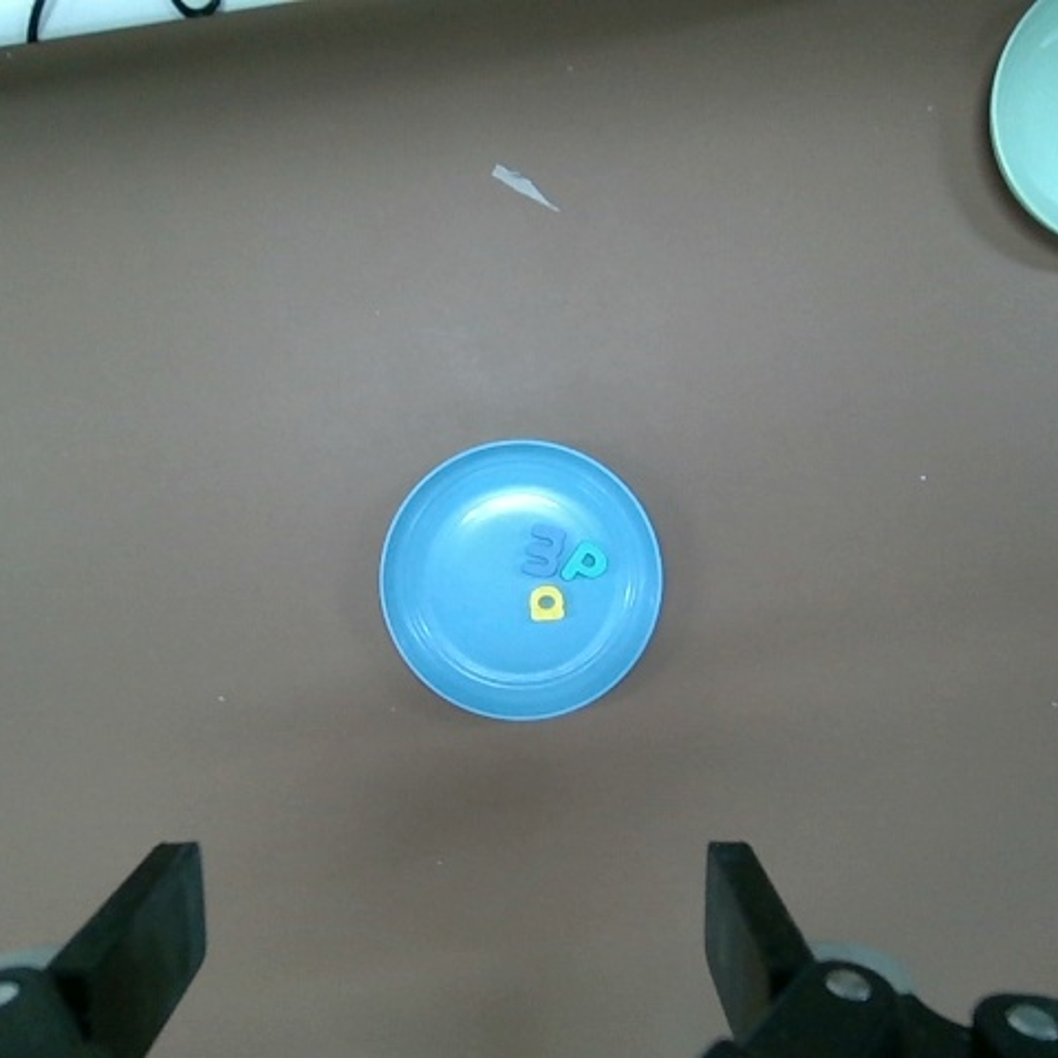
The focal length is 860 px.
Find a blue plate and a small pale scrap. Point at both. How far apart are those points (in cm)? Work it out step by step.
Blue plate: at (521, 556), depth ≈ 61.5 cm
Small pale scrap: at (516, 181), depth ≈ 60.6 cm
Gap in the image plane ≈ 26.7 cm
Depth gap = 61.5 - 60.6 = 0.9 cm
Straight-line distance = √(gap in the image plane² + depth gap²) = √(26.7² + 0.9²) = 26.7 cm
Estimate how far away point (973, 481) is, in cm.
62.3
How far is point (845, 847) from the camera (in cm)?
63.8
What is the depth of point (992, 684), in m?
0.632
